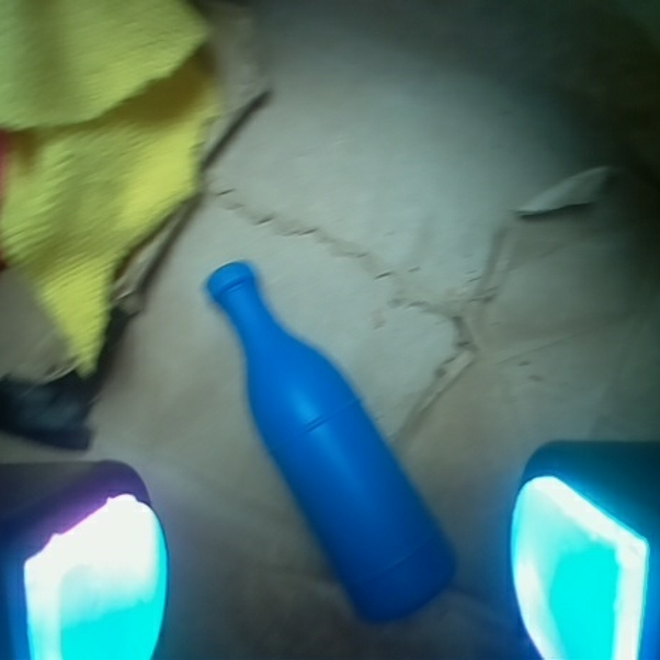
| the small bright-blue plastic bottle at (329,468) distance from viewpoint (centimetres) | 12.9 |
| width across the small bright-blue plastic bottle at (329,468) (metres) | 0.030 |
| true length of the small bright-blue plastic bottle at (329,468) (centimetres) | 11.4 |
